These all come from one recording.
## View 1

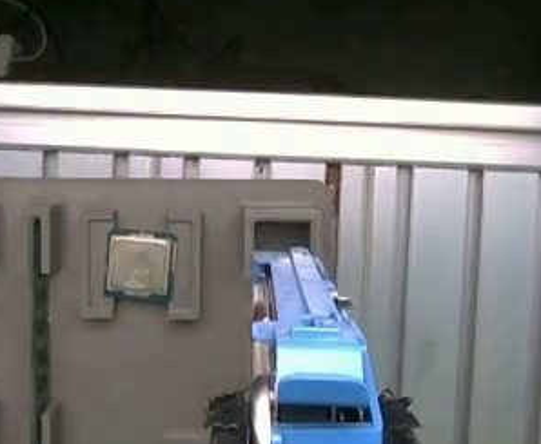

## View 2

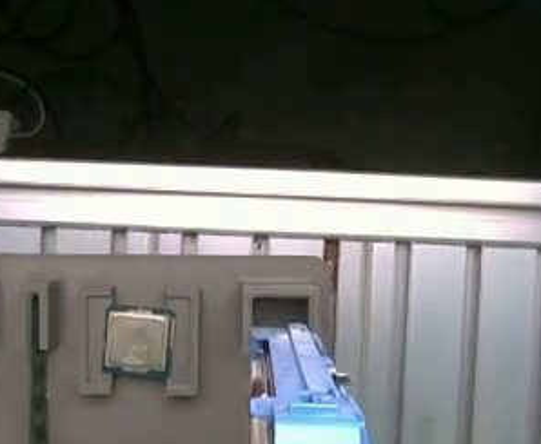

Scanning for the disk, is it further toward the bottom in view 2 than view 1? yes
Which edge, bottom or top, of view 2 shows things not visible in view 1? top
